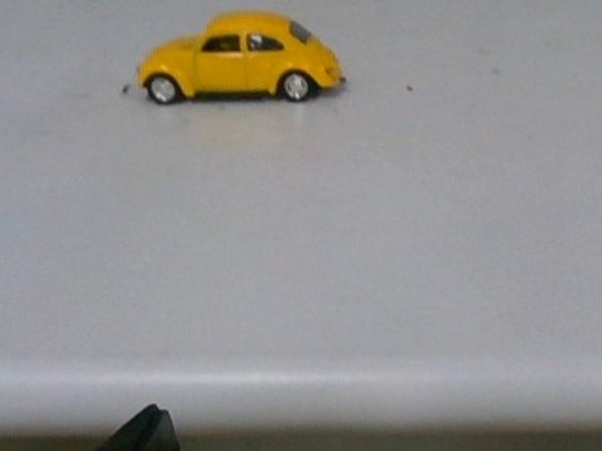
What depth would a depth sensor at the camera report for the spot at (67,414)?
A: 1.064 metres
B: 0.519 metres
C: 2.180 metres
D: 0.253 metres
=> D
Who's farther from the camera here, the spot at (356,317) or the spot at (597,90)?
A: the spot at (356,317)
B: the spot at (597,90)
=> B
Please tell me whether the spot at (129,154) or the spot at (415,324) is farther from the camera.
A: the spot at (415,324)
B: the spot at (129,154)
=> B
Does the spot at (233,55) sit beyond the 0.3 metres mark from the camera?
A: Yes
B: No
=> A
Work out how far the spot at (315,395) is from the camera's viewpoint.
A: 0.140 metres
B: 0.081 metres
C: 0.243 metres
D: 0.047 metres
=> C
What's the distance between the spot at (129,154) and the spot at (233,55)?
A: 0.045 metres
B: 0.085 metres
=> B
